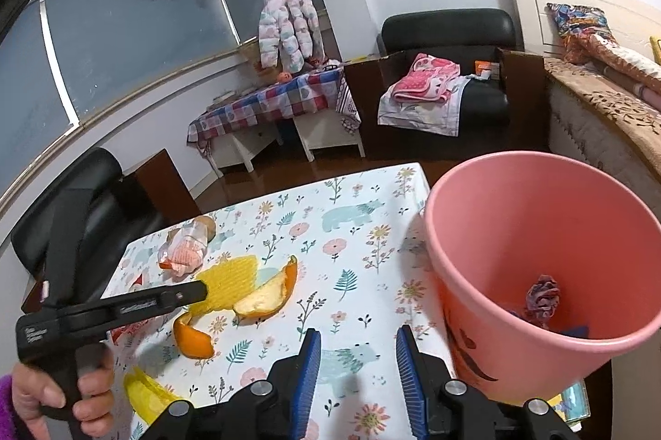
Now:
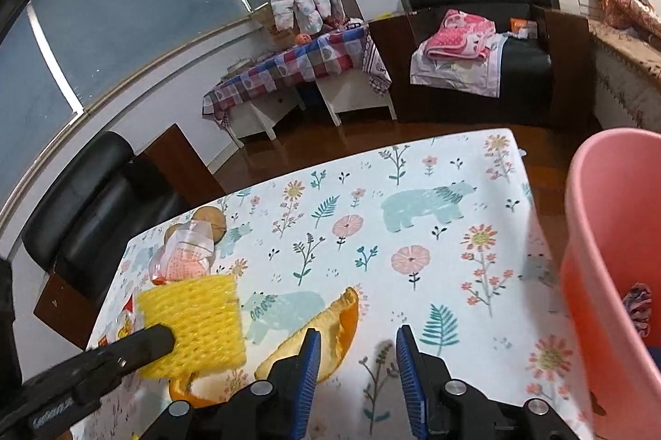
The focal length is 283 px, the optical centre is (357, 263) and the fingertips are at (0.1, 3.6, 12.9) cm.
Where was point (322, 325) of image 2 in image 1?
[277, 282]
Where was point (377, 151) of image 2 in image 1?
[323, 182]
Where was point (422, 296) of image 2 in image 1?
[338, 265]
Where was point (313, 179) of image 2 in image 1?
[279, 200]
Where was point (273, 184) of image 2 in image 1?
[251, 203]
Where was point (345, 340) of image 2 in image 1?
[288, 286]
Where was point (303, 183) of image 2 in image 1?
[272, 203]
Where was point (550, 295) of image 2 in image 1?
[415, 259]
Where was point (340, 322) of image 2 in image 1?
[285, 274]
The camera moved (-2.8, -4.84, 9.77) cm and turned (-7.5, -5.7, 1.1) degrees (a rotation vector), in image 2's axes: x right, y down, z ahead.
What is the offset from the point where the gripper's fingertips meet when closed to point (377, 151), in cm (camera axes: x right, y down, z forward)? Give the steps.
In image 1: (323, 182)
Lens distortion: too large to triangulate
Depth ≈ 22.9 cm
Right of the camera ≈ 1.7 cm
Down from the camera ≈ -9.5 cm
Offset = (right, down, depth) - fingertips = (1.7, -9.5, 22.9) - (0.1, 3.6, 12.9) = (1.6, -13.1, 10.0) cm
Between the fingers? no
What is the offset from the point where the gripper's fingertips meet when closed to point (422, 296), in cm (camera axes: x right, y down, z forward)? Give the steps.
In image 1: (338, 265)
Lens distortion: small
Without the rotation = (338, 265) rotated by (7.5, 5.7, -1.1) degrees = (366, 228)
Shift in y = 228 - 296 = -68 px
Pixels from centre = 228 - 263 = -35 px
Depth = (focal length * move down - pixels from centre * move ahead) / shift = (283 * (-4.84) - (-35) * 9.77) / (-68) = (-1369.72 - (-341.95)) / (-68) = -1027.77 / (-68) = 15.1 cm
Right of the camera = (x - centre x) * depth / focal length = (422 - 357) * 15.1 / 283 = 3.5 cm
Down from the camera = (y - centre y) * depth / focal length = (296 - 263) * 15.1 / 283 = 1.8 cm
Offset = (right, down, depth) - fingertips = (3.5, 1.8, 15.1) - (0.1, 3.6, 12.9) = (3.4, -1.8, 2.2) cm
Between the fingers? no
